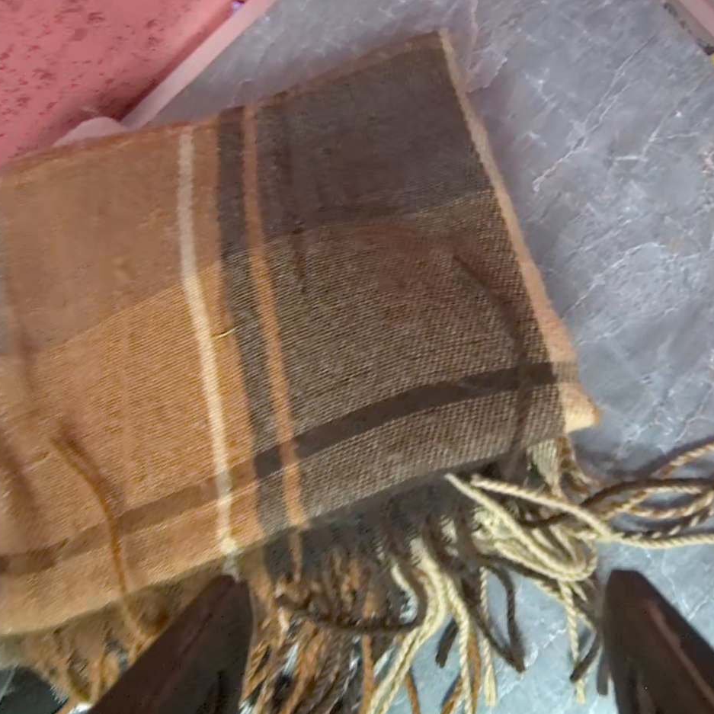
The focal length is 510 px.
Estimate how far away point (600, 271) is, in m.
0.26
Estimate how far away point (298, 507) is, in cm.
20.0
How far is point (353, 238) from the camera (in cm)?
23.4
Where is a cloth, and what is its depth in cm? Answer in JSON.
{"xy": [263, 330], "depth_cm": 22.1}
